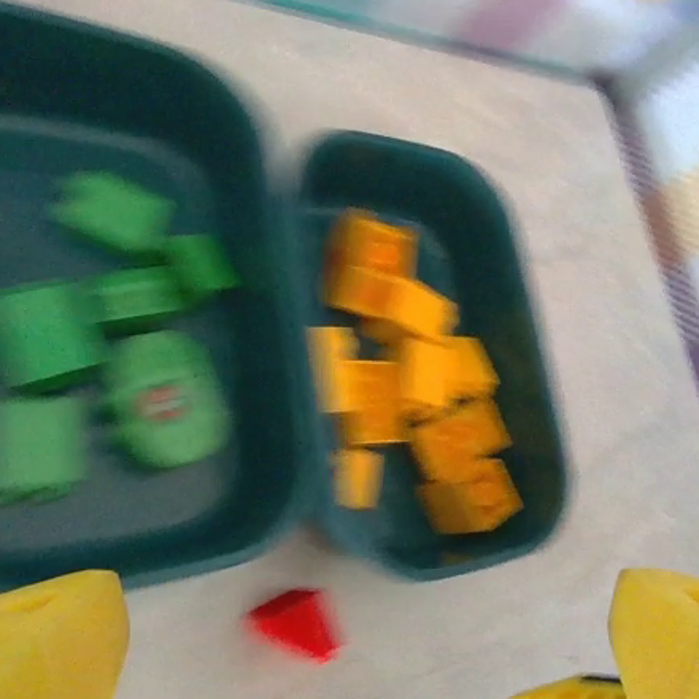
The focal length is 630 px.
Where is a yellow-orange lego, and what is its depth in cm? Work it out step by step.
Pixel: (359, 467)
Edges: (359, 450), (359, 507)
Apparent size = 507 − 450 = 57 px
Real size ≈ 3.1 cm
Distance = focal length × real size / apparent size = 630 × 3.1 / 57 = 34.3 cm
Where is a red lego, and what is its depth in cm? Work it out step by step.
Pixel: (296, 620)
Edges: (271, 640), (329, 618)
Apparent size = √((329 − 271)² + (640 − 618)²) = 62 px
Real size ≈ 2.9 cm
Distance = focal length × real size / apparent size = 630 × 2.9 / 62 = 29.5 cm
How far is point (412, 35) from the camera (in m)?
0.526
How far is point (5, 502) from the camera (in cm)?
26.5
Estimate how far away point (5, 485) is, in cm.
25.4
